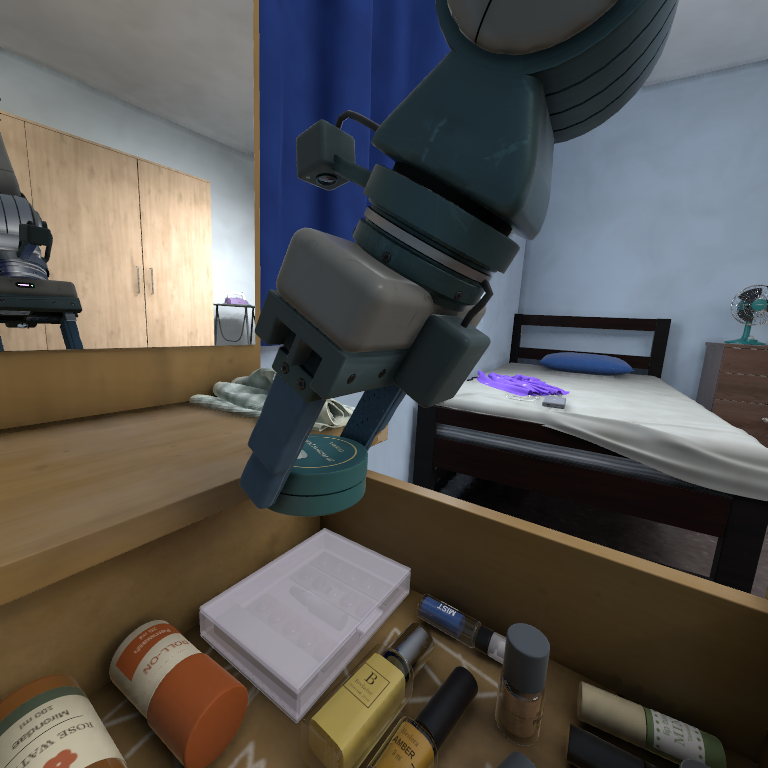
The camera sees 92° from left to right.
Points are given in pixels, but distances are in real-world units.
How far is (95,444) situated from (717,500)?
1.587 m

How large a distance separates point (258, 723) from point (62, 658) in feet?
0.380

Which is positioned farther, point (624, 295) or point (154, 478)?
point (624, 295)

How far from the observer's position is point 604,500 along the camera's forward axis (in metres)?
1.317

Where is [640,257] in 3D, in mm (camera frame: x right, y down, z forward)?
(2068, -1020, 2953)

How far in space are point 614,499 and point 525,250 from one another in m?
2.683

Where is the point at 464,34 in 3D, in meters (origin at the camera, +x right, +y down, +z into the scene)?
(0.025, -0.110, 0.115)

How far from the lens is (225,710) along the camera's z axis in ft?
0.634

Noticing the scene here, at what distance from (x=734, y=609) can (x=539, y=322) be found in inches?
131.52

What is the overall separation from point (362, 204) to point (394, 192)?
86.0 centimetres

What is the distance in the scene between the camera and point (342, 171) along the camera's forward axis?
183mm

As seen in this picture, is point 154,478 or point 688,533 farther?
point 688,533

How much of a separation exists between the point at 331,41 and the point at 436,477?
1807 mm

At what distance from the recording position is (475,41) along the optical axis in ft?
0.371

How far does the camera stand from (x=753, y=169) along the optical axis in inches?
101.44

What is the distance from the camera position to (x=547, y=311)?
131.47 inches

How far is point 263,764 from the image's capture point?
191 mm

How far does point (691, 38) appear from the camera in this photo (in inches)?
92.23

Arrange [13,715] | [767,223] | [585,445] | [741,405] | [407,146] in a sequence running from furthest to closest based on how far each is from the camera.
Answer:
[767,223] → [741,405] → [585,445] → [13,715] → [407,146]

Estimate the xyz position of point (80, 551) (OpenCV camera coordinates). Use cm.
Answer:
(-14.0, 7.7, 16.9)

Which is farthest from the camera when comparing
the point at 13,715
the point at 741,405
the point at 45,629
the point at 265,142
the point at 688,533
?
the point at 741,405

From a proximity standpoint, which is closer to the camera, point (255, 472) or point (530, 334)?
point (255, 472)

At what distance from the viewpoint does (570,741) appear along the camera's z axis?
196mm
